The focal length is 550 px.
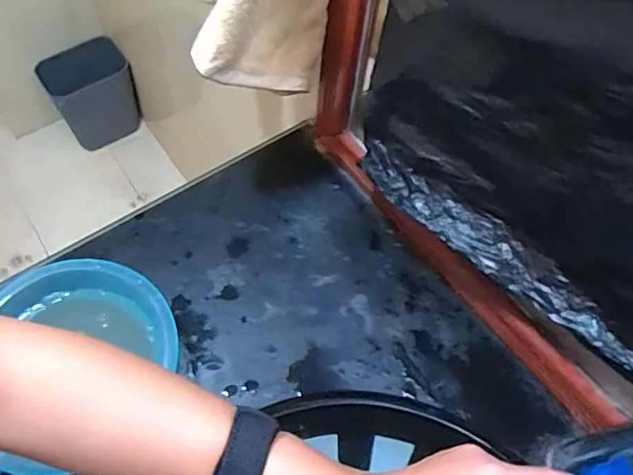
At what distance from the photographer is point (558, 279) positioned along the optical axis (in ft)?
1.565

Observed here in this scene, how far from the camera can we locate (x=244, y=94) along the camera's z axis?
176.2 cm

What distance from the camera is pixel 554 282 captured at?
478 mm

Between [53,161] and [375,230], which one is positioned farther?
[53,161]

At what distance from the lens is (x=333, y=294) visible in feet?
1.995

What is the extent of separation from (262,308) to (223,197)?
0.162 metres

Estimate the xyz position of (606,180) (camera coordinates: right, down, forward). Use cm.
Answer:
(19.6, -3.9, 38.9)

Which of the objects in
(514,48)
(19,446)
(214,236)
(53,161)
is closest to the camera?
(19,446)

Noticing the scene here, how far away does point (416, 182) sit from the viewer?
546mm

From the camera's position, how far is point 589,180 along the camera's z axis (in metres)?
0.402

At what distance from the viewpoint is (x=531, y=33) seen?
378 millimetres

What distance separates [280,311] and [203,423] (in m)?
0.315

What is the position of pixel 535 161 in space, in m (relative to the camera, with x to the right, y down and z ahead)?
(0.167, -0.058, 0.434)

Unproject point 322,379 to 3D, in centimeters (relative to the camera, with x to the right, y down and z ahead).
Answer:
(0.5, 14.6, 56.5)

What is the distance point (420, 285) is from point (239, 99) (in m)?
1.327

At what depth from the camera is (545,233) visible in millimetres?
465

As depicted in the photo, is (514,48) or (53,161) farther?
(53,161)

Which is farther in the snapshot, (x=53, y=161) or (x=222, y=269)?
(x=53, y=161)

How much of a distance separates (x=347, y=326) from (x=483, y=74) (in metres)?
0.287

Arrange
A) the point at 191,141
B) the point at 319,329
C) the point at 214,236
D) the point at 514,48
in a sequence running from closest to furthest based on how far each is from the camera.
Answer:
the point at 514,48 → the point at 319,329 → the point at 214,236 → the point at 191,141

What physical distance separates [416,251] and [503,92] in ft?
0.813

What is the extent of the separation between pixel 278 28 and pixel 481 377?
15.85 inches

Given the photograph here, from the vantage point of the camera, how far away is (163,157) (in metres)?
1.844
